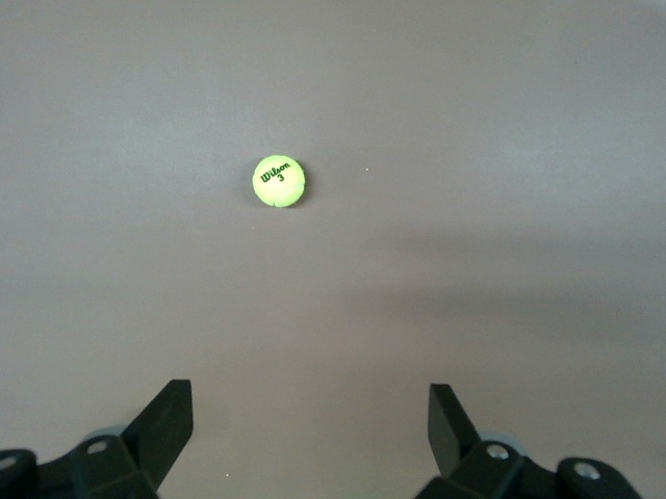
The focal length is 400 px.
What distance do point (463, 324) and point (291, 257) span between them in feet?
0.913

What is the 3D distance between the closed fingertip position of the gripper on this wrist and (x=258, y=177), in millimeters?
401

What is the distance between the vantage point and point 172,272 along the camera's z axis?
59.2cm

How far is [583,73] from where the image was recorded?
556mm

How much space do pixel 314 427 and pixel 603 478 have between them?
59.1cm

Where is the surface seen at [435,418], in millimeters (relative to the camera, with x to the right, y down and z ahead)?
(37, 62, 151)

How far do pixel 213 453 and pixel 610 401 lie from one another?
2.087 feet

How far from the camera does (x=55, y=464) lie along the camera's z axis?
0.106 m

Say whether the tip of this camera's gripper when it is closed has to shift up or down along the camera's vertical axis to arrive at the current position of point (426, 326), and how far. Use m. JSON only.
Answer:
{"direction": "down", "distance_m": 0.048}

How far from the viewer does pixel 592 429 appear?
641 millimetres

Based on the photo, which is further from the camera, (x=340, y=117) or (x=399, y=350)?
(x=399, y=350)

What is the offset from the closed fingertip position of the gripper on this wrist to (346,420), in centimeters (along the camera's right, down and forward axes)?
(2.6, 20.0, 46.9)

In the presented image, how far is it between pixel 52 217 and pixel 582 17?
793mm

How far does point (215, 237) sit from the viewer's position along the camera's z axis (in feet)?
1.920

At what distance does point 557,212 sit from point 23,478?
0.641 metres

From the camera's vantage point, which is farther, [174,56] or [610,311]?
[610,311]

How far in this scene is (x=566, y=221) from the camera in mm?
588

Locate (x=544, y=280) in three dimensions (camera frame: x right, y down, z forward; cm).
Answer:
(31.3, 3.9, 60.2)

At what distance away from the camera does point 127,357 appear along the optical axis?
2.008ft

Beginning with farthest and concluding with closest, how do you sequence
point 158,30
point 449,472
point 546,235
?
1. point 546,235
2. point 158,30
3. point 449,472

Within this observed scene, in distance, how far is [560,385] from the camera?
62.9 centimetres

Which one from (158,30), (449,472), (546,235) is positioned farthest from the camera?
(546,235)

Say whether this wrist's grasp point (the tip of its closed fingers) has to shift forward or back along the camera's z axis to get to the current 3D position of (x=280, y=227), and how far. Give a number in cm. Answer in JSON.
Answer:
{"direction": "forward", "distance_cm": 42.0}

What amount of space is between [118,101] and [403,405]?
2.007ft

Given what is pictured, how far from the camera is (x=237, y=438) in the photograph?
2.086 ft

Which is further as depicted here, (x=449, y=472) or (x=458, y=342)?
(x=458, y=342)

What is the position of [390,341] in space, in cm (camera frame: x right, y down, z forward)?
(8.3, 13.3, 61.3)
